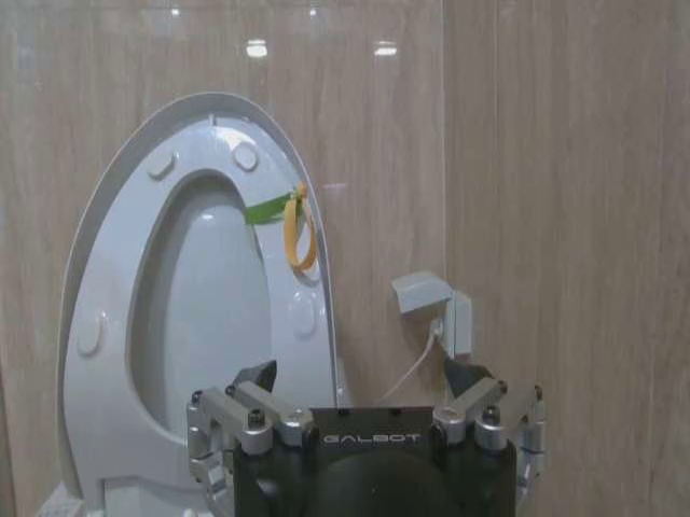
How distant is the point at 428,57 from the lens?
2.567ft

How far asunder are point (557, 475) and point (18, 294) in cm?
104.2

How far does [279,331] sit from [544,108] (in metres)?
0.43

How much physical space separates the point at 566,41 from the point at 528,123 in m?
0.10

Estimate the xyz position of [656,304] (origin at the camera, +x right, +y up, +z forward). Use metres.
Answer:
(0.280, -0.027, 0.308)

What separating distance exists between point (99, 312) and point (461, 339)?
62.1 cm

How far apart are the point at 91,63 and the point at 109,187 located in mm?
395

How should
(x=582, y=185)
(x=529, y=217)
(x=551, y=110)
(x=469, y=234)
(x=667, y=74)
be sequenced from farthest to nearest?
1. (x=469, y=234)
2. (x=529, y=217)
3. (x=551, y=110)
4. (x=582, y=185)
5. (x=667, y=74)

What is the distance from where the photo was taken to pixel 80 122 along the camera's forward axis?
0.76 metres

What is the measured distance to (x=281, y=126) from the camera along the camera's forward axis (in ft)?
2.53

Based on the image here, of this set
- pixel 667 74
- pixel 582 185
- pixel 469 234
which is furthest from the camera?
pixel 469 234

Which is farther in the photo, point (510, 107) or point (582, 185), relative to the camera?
point (510, 107)

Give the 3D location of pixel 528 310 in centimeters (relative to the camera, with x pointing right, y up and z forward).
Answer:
(27.0, -5.2, 50.8)

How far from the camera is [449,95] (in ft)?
2.56

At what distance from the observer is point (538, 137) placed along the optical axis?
1.580ft

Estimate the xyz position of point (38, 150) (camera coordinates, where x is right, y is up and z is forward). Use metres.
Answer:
(-0.680, 0.188, 0.754)

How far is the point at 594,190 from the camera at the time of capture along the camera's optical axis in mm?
379

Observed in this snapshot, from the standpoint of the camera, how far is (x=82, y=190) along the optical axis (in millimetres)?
757

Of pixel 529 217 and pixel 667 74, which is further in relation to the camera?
pixel 529 217

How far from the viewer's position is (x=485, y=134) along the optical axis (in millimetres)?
641

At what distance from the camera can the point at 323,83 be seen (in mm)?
776

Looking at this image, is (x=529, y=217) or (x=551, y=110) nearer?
(x=551, y=110)

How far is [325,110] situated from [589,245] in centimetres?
56.0
